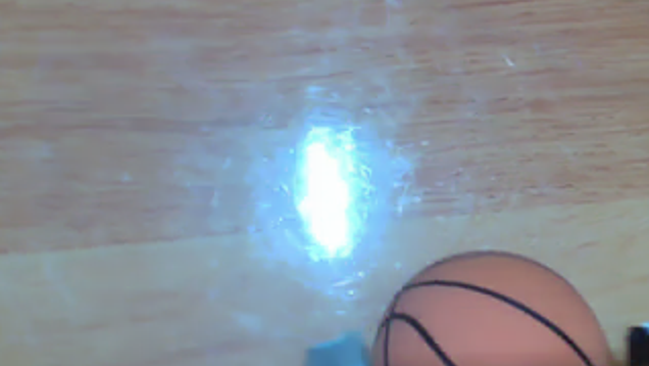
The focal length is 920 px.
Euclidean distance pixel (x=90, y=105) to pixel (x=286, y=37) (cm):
6.4
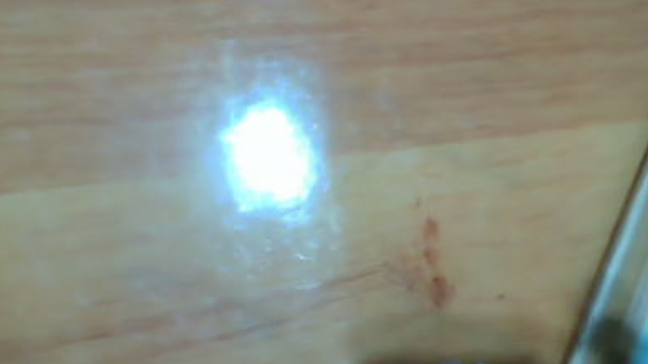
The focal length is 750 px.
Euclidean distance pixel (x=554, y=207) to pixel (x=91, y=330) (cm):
26.5
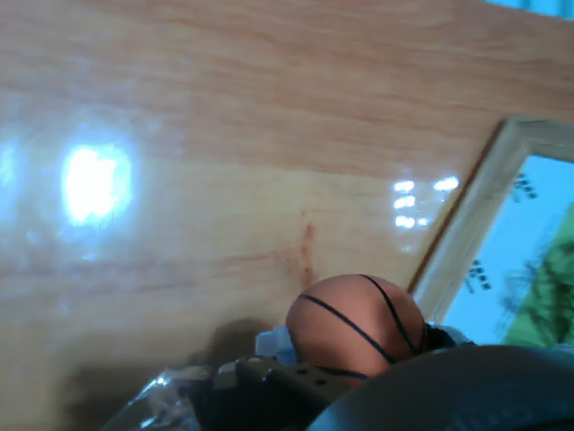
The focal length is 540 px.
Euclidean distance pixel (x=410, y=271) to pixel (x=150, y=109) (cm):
23.9
